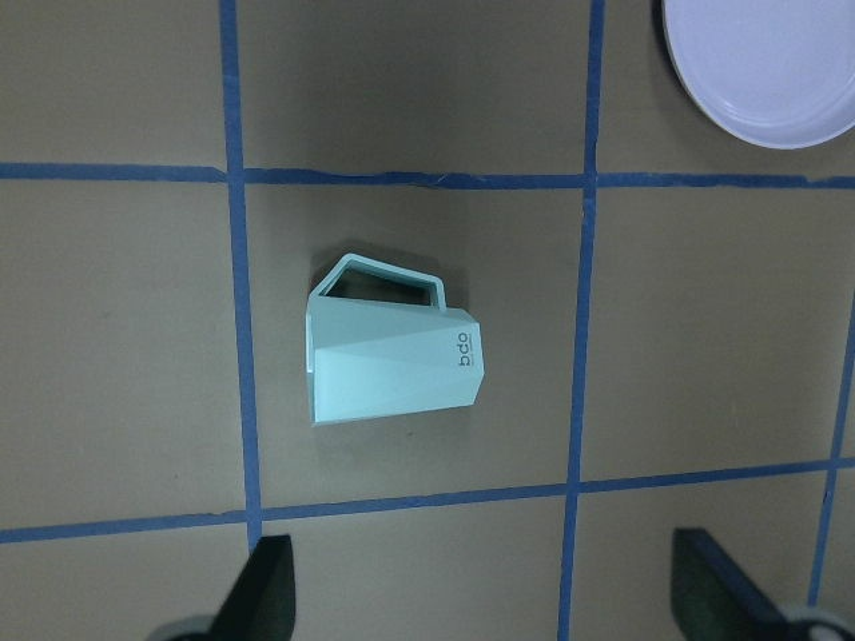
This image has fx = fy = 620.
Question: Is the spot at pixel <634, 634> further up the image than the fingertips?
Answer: No.

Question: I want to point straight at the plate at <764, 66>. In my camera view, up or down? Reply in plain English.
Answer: Needs to go up.

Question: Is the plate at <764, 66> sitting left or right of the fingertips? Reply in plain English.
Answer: Looks like right.

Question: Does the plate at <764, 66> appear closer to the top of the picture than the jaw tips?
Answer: Yes.

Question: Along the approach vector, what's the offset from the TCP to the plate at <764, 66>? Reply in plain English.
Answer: Around 12.1 inches forward.

